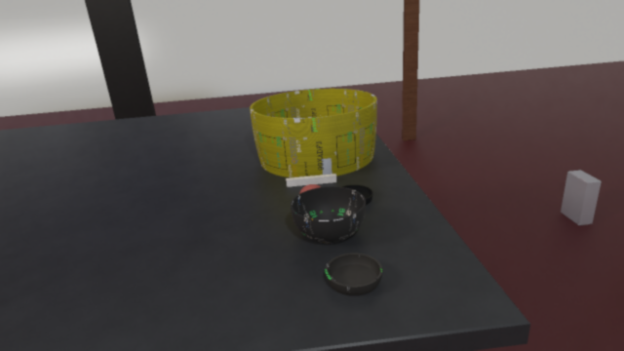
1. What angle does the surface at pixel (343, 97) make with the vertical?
About 1°
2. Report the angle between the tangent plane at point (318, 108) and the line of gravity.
About 2°
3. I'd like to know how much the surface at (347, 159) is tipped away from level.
About 84°
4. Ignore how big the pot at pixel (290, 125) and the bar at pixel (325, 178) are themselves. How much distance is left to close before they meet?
About 1.5 cm
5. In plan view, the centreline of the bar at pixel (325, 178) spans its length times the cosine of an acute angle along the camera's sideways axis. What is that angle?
About 4°
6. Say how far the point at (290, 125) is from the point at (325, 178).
About 11.5 cm
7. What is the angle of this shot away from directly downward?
About 67°
